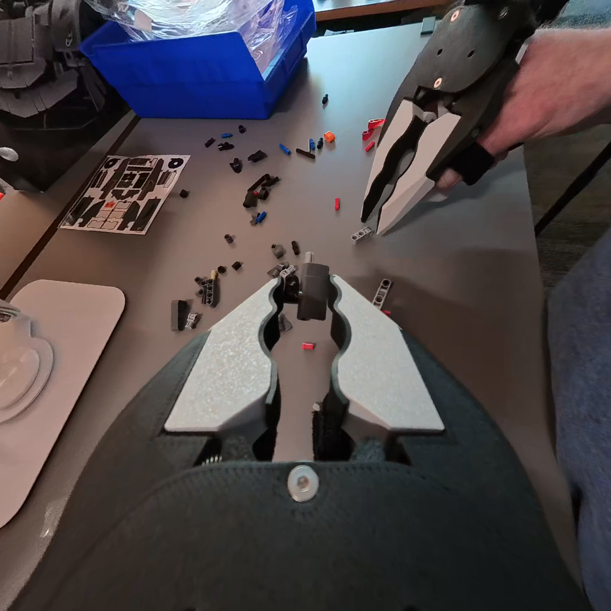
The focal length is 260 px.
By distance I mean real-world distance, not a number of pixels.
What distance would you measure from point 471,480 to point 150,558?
60 millimetres

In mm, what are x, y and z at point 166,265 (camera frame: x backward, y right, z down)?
(-299, -162, -47)

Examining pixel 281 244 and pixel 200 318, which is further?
pixel 281 244

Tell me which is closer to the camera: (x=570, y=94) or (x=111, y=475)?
(x=111, y=475)

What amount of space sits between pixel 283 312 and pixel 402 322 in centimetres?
10.9

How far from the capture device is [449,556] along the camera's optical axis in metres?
0.041

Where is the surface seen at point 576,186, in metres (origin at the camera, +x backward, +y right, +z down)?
(-0.756, 0.799, -0.351)

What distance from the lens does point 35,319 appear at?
0.295m

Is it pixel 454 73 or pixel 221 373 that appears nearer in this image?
pixel 221 373

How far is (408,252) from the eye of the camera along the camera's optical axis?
9.79 inches

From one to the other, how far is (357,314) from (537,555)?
0.072m

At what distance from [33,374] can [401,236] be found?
1.283 ft

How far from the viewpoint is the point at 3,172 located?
0.392 metres

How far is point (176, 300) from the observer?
25.8 centimetres

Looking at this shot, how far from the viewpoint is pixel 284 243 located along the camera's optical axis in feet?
0.924

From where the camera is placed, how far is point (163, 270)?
0.975ft

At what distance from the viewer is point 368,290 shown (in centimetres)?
24.0

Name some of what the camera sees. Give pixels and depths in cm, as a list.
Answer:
- small light grey two-hole connector [362, 233]: 26.2 cm
- blue bin [198, 75]: 35.3 cm
- dark grey Lego block [313, 294]: 13.6 cm
- sticker sheet [125, 191]: 37.7 cm
